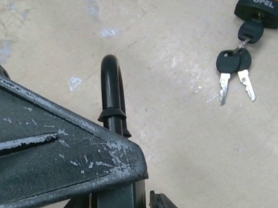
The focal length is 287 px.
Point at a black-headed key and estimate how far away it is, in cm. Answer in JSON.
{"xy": [250, 31], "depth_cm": 27.3}
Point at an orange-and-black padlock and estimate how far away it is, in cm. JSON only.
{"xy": [266, 2], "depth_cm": 26.8}
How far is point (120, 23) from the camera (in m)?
0.33
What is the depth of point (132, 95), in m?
0.31
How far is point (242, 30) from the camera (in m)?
0.28
